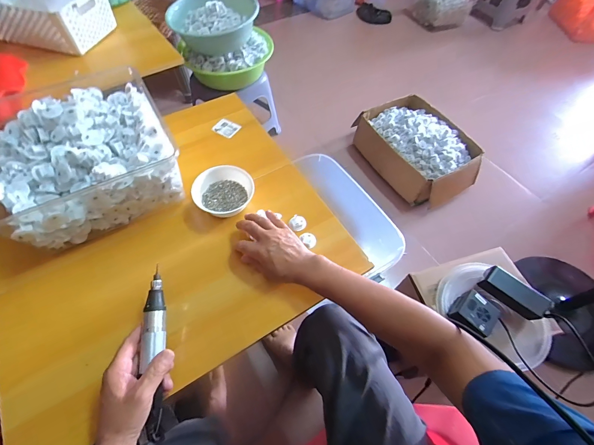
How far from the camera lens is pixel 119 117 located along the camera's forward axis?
57.1 cm

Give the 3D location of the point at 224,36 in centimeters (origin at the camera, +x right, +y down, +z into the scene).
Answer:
(-23.9, -61.7, 98.3)

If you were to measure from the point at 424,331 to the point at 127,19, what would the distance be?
42.29 inches

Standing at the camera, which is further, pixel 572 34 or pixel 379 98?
pixel 379 98

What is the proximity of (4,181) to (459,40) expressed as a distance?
2171 mm

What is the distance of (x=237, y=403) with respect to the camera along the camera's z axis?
2.632 feet

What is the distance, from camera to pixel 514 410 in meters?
0.269

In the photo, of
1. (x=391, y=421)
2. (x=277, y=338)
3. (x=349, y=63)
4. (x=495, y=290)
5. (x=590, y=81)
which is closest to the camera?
(x=391, y=421)

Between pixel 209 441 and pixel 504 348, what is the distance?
676 millimetres

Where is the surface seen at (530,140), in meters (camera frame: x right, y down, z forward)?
(1.284, -0.452, 1.637)

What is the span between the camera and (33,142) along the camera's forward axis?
524 mm

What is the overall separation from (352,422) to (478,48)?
204.5 cm

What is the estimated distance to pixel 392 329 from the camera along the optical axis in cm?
41.5

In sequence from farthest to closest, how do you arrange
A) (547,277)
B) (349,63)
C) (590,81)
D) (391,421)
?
(349,63)
(590,81)
(547,277)
(391,421)

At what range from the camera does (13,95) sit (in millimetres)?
615

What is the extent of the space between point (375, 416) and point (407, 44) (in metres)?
2.240

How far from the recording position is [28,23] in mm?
718

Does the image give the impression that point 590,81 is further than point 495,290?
Yes

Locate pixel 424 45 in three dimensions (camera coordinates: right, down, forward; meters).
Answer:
(0.831, -1.152, 1.933)

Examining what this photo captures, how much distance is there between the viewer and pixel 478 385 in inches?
11.88

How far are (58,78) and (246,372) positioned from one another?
0.898 m

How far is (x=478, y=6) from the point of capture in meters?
1.765

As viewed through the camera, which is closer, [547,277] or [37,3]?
[37,3]
